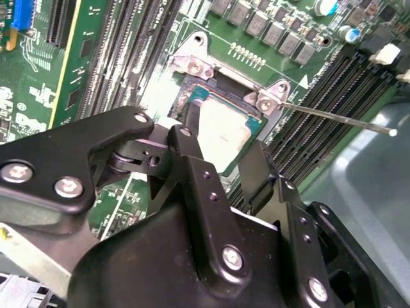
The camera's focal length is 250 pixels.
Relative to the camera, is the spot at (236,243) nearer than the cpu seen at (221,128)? yep
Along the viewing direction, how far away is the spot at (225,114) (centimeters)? That's 14.9 centimeters.
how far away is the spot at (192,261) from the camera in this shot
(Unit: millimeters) 65 millimeters from the camera.
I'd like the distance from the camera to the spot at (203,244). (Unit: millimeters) I'd estimate 65 millimeters.
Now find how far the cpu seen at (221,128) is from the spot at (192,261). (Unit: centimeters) approx 10.0 centimeters
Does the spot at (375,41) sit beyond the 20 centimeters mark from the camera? nope
